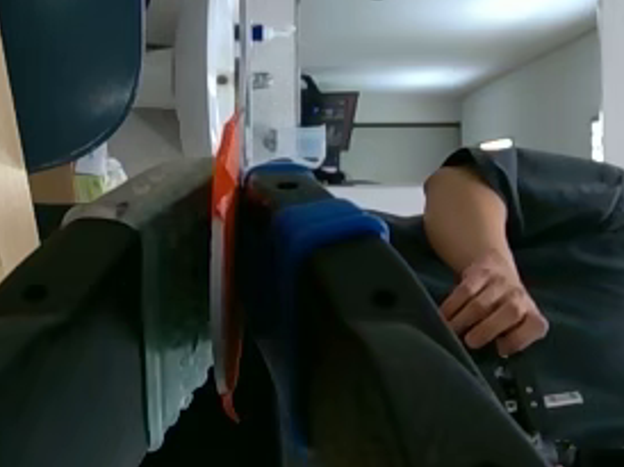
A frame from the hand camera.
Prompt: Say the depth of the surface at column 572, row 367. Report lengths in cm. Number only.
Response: 109

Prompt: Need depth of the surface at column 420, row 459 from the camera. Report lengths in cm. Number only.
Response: 7

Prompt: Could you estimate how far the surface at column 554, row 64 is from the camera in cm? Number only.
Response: 293

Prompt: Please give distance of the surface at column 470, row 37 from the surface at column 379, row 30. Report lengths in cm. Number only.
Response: 31

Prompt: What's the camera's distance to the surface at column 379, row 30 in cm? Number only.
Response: 289

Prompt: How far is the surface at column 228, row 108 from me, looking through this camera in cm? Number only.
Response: 259

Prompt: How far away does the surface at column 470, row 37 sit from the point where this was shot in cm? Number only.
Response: 291

